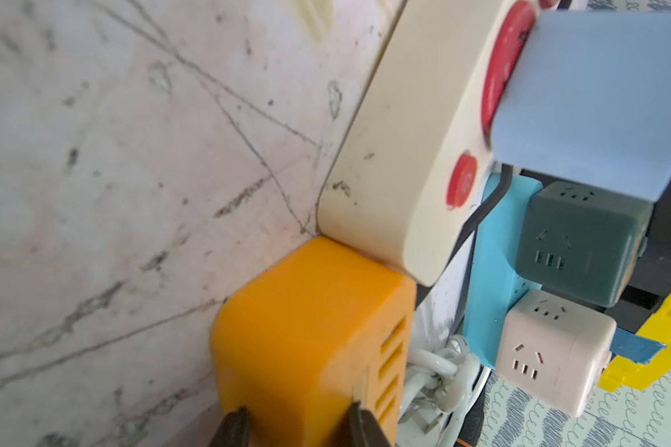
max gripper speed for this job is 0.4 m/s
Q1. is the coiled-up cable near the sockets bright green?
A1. no, it's white

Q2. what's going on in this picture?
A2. a gripper's dark fingertips are at an orange box-shaped block on a marbled surface, next to a cream bar with red parts, some cube-shaped power sockets and a bundled white cable.

Q3. Please give the horizontal and the vertical move that line up the jaws with the point located at (308, 323). Report lengths in m. Positive means right and down.
A3. (0.002, -0.030)

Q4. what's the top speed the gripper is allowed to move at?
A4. 0.4 m/s

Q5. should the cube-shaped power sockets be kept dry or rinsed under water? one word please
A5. dry

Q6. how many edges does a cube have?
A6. 12 edges

